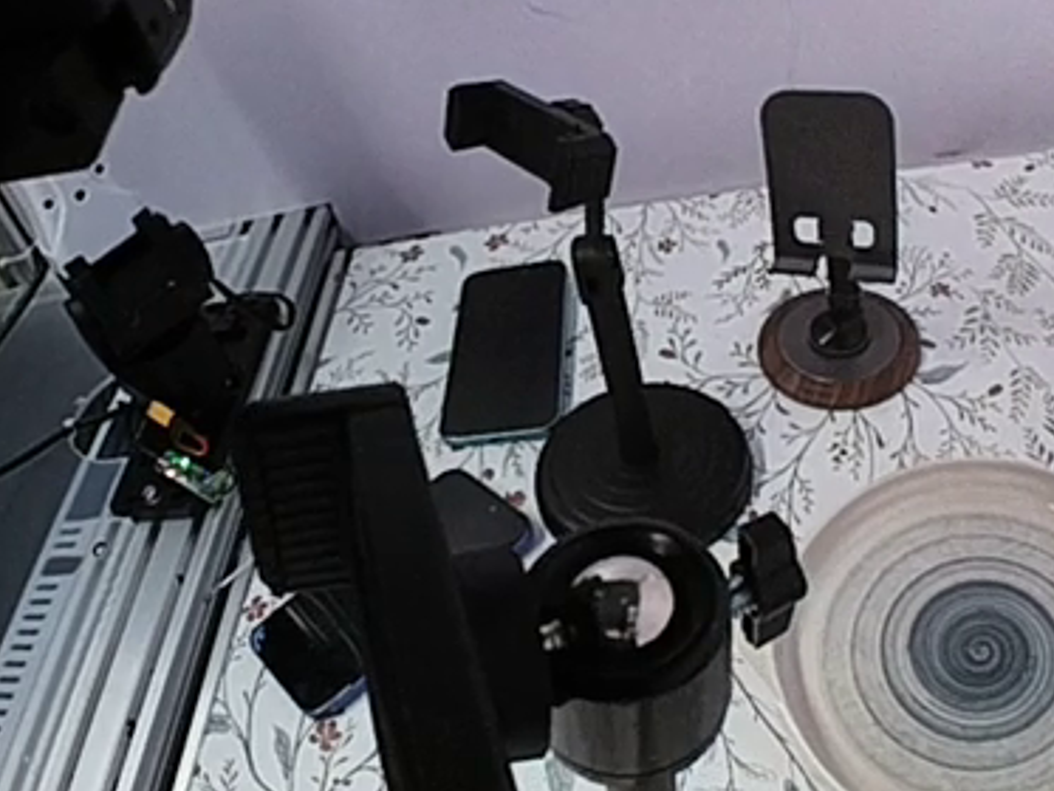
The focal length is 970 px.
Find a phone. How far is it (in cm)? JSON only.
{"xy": [507, 374], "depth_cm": 56.0}
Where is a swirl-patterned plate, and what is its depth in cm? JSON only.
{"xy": [990, 656], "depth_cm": 33.4}
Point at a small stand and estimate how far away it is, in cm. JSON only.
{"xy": [840, 346], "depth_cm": 48.5}
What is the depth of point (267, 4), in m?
0.668
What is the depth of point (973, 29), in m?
0.566
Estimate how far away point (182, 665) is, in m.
0.489
